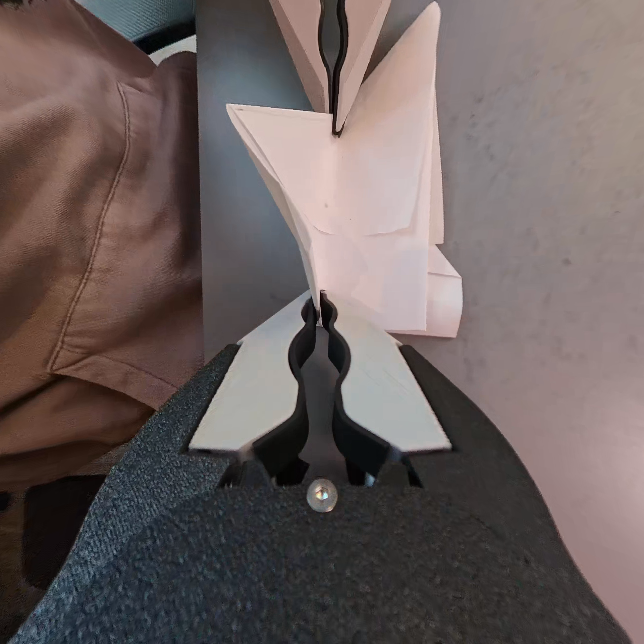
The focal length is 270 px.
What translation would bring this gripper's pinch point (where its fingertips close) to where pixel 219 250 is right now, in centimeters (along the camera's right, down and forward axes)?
(-6.7, -3.2, 2.4)

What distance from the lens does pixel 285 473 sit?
0.151 meters

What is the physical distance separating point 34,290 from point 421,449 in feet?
0.745

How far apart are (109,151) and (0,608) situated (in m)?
1.711

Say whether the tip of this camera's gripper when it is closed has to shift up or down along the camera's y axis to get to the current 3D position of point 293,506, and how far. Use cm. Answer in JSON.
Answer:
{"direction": "down", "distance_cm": 4.9}

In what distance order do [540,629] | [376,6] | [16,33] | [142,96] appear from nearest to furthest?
[540,629] → [376,6] → [16,33] → [142,96]

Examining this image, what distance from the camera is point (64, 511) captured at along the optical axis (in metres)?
0.253

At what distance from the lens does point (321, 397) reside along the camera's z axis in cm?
15.2

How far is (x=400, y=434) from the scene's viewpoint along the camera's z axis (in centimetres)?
6.7

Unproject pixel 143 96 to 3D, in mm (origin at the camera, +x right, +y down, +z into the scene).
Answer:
(-146, -184, 221)

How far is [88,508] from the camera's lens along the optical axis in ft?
0.815

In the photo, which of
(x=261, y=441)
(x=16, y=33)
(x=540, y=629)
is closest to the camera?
(x=540, y=629)

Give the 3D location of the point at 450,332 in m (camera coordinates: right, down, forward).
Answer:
(0.067, 0.005, 0.141)

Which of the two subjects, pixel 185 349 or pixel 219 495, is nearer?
pixel 219 495

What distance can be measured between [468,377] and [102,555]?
0.475ft

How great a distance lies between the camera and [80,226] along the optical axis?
6.80 inches

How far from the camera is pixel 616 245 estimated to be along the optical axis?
0.130 m

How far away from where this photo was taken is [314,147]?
0.159 meters

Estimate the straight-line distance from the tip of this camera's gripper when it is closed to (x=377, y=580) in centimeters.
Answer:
12.4

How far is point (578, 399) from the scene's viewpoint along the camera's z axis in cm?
12.6

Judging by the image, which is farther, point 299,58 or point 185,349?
point 185,349

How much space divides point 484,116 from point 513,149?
2.5 cm

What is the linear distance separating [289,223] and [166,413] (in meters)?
0.125

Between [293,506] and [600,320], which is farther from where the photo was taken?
[600,320]

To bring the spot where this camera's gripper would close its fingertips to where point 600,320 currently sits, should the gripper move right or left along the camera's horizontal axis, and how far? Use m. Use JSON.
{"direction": "right", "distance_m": 0.132}

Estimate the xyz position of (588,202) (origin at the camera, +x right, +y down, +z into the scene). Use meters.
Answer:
(0.133, -0.059, 0.134)

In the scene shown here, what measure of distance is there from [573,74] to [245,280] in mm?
211
